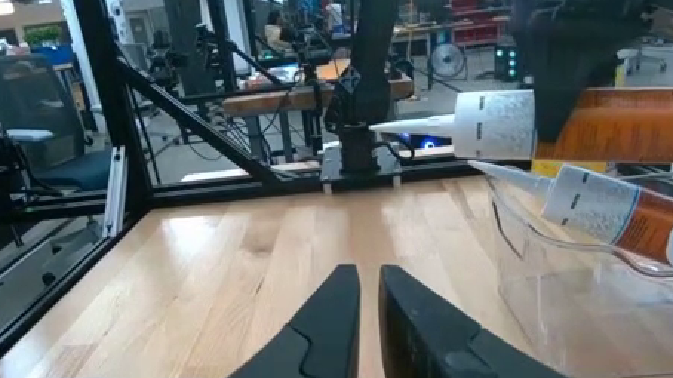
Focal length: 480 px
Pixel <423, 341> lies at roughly 7.2 cm from the camera.
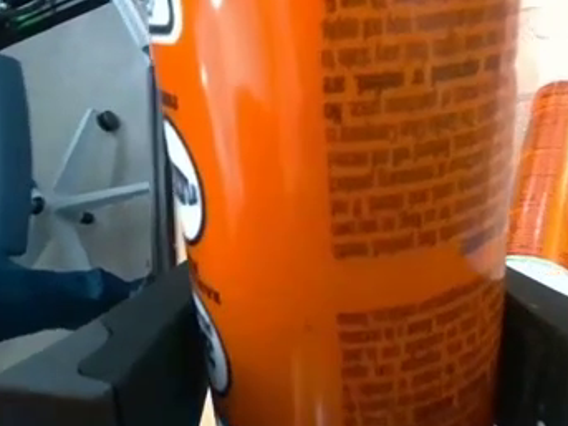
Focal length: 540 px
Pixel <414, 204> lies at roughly 6.3 cm from the camera.
